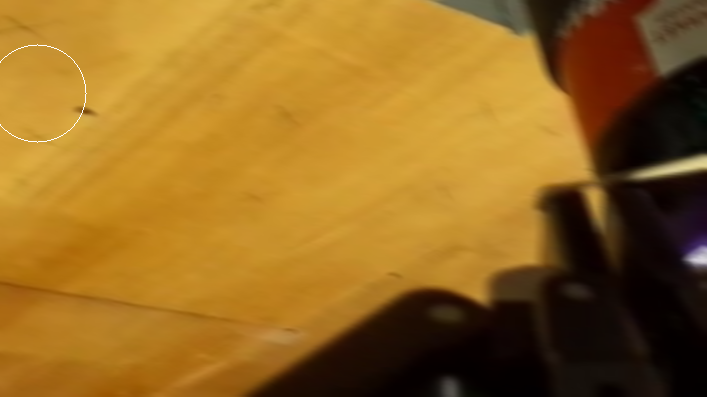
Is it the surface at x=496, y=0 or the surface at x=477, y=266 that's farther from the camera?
surface at x=477, y=266
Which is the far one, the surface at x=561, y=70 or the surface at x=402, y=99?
surface at x=402, y=99
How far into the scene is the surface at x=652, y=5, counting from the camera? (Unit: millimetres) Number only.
198
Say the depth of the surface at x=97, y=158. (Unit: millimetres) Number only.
368
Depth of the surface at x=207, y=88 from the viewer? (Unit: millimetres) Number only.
339
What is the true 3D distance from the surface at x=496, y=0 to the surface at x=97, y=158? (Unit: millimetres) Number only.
167
